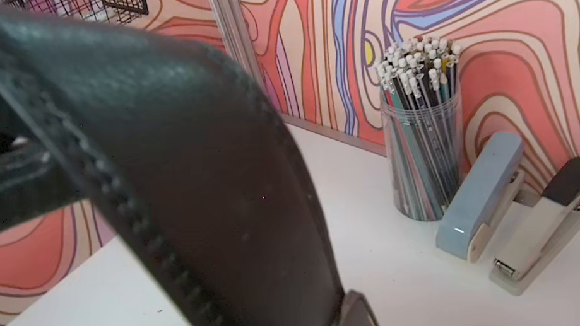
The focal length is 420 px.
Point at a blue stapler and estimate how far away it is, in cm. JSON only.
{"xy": [488, 189], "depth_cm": 45.7}
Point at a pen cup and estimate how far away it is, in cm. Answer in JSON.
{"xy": [421, 132], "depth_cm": 44.5}
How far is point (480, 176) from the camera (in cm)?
46.8
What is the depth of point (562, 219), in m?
0.431
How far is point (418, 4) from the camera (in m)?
0.503
